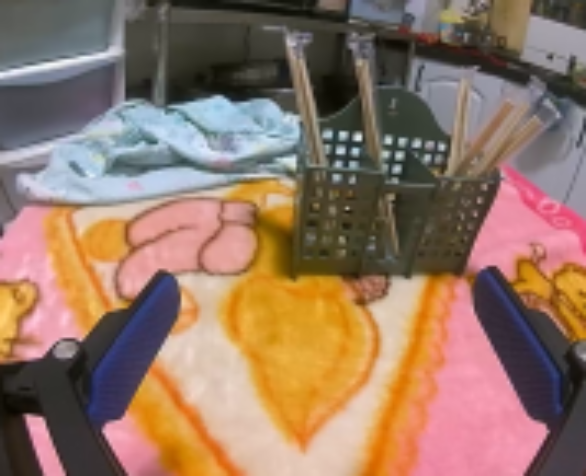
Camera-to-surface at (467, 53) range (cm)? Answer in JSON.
{"value_cm": 122.0}
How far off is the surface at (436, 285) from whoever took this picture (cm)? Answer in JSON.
{"value_cm": 32.5}
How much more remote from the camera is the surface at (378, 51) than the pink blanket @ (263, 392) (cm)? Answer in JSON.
{"value_cm": 123.8}
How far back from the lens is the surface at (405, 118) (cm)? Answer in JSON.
{"value_cm": 31.8}
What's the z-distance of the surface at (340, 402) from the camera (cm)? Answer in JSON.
{"value_cm": 22.1}
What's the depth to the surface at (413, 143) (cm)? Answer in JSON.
{"value_cm": 33.2}
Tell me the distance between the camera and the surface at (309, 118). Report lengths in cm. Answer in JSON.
{"value_cm": 29.8}
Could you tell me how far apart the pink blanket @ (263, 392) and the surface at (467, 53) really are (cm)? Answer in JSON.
{"value_cm": 150.4}
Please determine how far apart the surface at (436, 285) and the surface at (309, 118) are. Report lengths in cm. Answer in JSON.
{"value_cm": 19.6}
